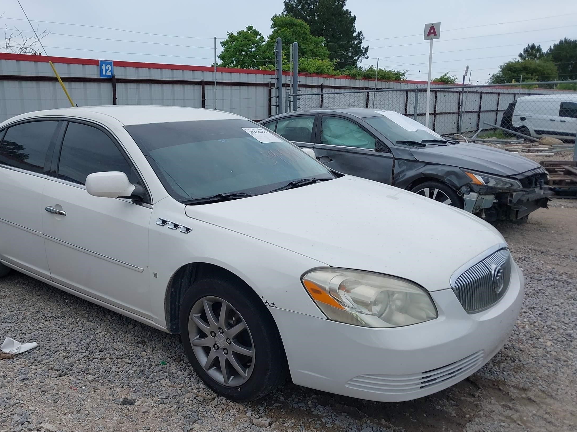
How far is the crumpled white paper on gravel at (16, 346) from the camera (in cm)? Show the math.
Edge pixels: (3, 341), (35, 347)
Physical span ≈ 22.5 cm
Span in the image = √((35 − 3)² + (347 − 341)²) = 33 px
Focal length ≈ 560 px
Depth = focal length × physical span ÷ span in the image = 560 × 22.5 ÷ 33 = 381.8 cm
